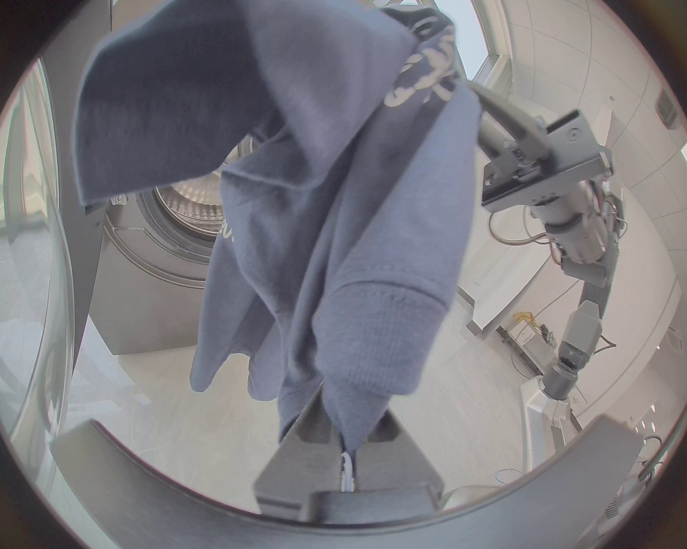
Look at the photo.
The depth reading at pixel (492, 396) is 85.2 cm.
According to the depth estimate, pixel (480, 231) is 194.7 cm from the camera.
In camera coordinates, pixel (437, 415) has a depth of 60.6 cm.
